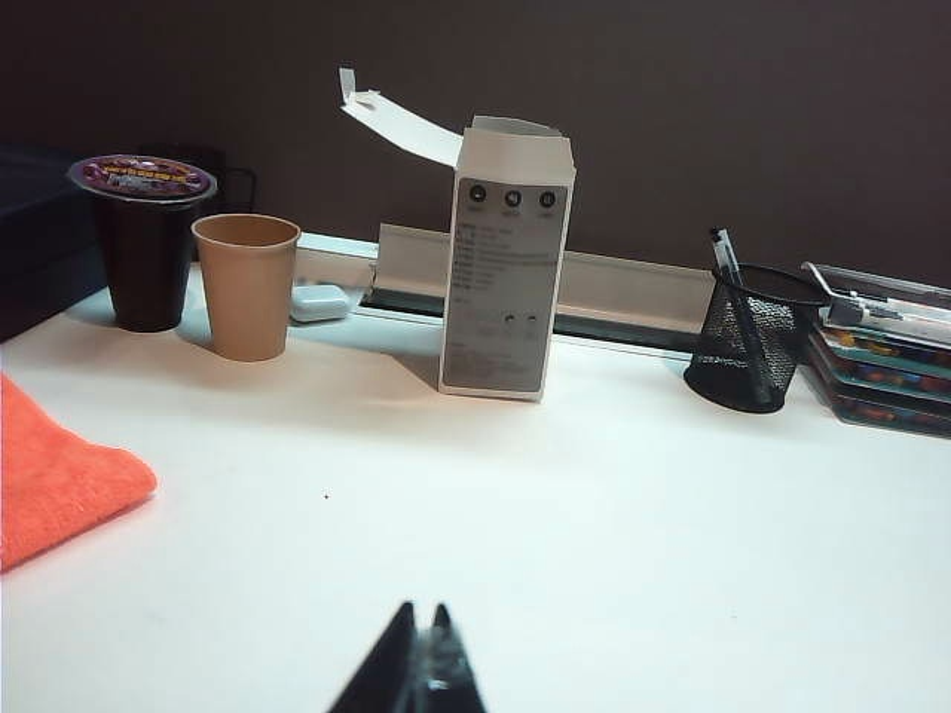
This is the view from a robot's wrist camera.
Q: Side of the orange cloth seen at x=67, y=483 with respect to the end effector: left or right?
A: Left, I think.
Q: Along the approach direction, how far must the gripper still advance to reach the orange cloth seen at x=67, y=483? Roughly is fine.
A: 20 centimeters along the approach axis.
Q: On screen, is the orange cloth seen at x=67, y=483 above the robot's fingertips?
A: Yes.
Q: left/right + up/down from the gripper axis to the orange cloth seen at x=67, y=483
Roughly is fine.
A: It's 20 centimeters to the left and 14 centimeters down.
